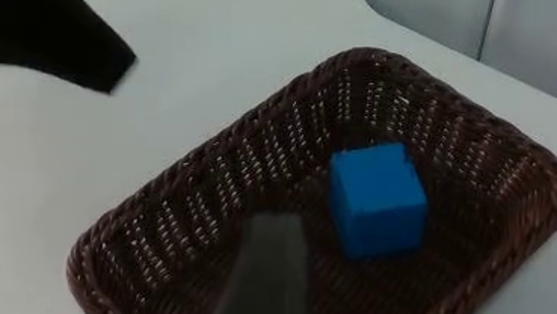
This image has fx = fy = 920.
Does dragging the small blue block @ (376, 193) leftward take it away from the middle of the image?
no

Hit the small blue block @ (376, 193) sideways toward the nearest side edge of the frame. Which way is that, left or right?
right

